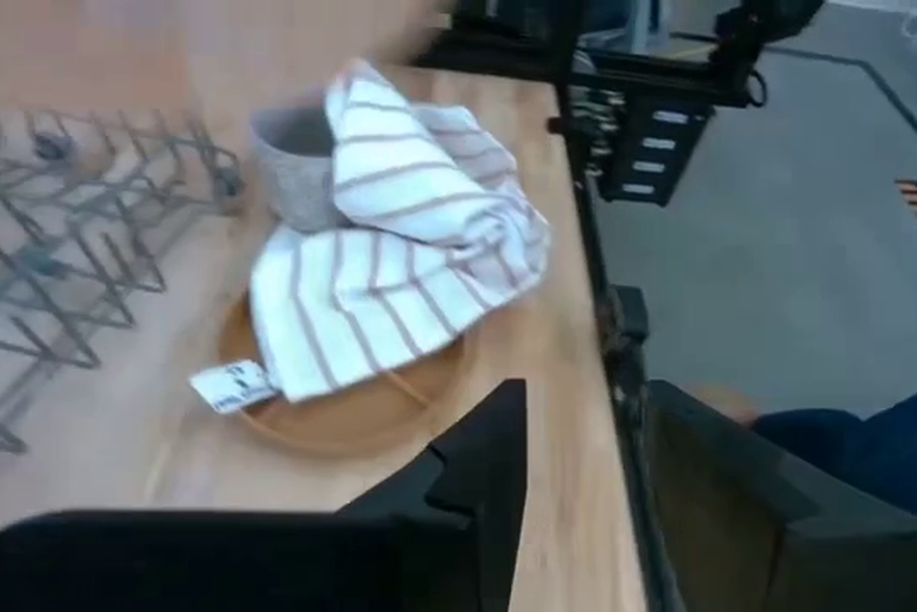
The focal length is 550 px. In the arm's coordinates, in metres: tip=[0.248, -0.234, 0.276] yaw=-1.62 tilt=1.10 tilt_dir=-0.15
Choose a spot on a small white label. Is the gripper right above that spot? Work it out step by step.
Small white label: pixel (231, 385)
Spot straight below the gripper: below the image
Offset right in the image ≈ -0.161 m
Offset up in the image ≈ 0.154 m
Image right, in the arm's axes = (cos(yaw), sin(yaw)) = (cos(-1.62), sin(-1.62)) = (-0.049, -0.999)
Image up, in the arm's axes = (-sin(yaw), cos(yaw)) = (0.999, -0.049)
Move = offset right * image right + offset up * image up = -0.161 * (-0.049, -0.999) + 0.154 * (0.999, -0.049) = (0.162, 0.153) m
Goal = tip + move = (0.248, -0.234) + (0.162, 0.153) = (0.410, -0.081) m
Length of the move = sqrt(0.162^2 + 0.153^2) = 0.223 m
Lined up (within 0.02 m)? 0.223 >= 0.02, so no
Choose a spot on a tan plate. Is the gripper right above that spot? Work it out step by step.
Tan plate: pixel (360, 419)
Spot straight below the gripper: below the image
Offset right in the image ≈ -0.073 m
Offset up in the image ≈ 0.150 m
Image right, in the arm's axes = (cos(yaw), sin(yaw)) = (cos(-1.62), sin(-1.62)) = (-0.049, -0.999)
Image up, in the arm's axes = (-sin(yaw), cos(yaw)) = (0.999, -0.049)
Move = offset right * image right + offset up * image up = -0.073 * (-0.049, -0.999) + 0.150 * (0.999, -0.049) = (0.153, 0.066) m
Goal = tip + move = (0.248, -0.234) + (0.153, 0.066) = (0.401, -0.168) m
Length of the move = sqrt(0.153^2 + 0.066^2) = 0.167 m
Lined up (within 0.02 m)? 0.167 >= 0.02, so no
